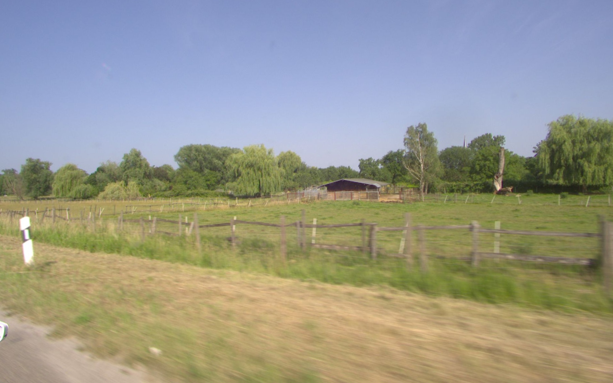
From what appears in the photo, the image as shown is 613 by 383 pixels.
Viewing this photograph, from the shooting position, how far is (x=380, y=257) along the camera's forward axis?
398 inches

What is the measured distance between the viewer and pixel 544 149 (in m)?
55.9

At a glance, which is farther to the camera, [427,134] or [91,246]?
[427,134]

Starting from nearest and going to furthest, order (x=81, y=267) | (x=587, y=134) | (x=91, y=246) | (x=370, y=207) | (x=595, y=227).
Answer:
(x=81, y=267)
(x=91, y=246)
(x=595, y=227)
(x=370, y=207)
(x=587, y=134)

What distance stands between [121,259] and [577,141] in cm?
6656

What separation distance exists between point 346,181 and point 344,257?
5317 cm

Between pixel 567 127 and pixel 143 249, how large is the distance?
68.2 m

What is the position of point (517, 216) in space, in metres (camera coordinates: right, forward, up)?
(19.43, 30.80, -2.20)

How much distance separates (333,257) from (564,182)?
197 feet

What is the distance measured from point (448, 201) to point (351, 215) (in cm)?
2274

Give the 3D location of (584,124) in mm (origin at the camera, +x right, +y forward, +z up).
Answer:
(44867, 54445, 10427)

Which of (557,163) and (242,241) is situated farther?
(557,163)

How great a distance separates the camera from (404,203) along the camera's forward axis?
170 feet

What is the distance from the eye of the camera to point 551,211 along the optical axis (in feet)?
117

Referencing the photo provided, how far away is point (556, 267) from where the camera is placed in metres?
8.52

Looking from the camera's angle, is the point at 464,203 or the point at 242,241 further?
the point at 464,203

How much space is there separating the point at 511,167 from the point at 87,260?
8911cm

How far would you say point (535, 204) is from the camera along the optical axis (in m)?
44.2

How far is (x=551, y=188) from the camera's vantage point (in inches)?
2395

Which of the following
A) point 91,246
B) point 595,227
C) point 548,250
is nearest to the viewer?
point 91,246

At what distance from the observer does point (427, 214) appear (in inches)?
1355

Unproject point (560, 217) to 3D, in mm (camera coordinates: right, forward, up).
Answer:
(22455, 29613, -2232)

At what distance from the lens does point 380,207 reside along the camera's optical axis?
46.2 m
